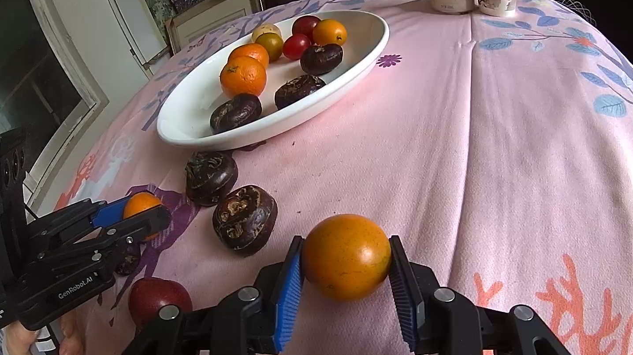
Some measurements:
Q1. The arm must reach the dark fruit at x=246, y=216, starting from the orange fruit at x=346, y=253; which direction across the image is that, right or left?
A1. Left

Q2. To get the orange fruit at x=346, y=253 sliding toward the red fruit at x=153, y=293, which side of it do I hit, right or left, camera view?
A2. Right

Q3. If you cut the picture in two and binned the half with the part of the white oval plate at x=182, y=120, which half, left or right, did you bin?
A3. Left

